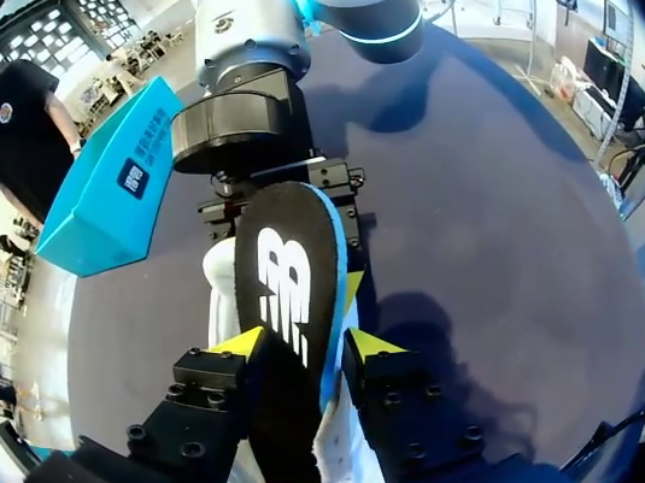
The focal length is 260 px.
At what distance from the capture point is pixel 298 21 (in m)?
0.150

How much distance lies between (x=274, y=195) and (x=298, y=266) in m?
0.032

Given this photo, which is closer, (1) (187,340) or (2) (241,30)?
(2) (241,30)

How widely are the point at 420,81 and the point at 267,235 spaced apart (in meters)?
0.366

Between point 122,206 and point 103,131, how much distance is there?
0.400 metres

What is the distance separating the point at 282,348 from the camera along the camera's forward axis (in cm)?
10.1

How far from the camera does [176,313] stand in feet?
0.860

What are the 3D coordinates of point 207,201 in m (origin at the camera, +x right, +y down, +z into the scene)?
(-0.096, -0.033, 0.197)

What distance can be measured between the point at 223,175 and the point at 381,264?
0.150 metres

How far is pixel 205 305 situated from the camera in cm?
25.5

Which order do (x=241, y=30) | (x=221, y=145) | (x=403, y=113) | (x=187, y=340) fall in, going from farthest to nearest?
(x=403, y=113) → (x=187, y=340) → (x=241, y=30) → (x=221, y=145)

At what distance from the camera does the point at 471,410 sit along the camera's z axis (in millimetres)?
143

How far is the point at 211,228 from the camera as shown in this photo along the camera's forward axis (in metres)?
0.199

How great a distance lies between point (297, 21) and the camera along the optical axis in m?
0.149

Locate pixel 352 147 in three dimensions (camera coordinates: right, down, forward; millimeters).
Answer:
(37, -112, 290)

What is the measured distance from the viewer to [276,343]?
4.06 inches

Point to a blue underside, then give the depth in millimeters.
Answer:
[340,260], 87 millimeters

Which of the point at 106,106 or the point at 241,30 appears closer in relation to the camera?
the point at 241,30
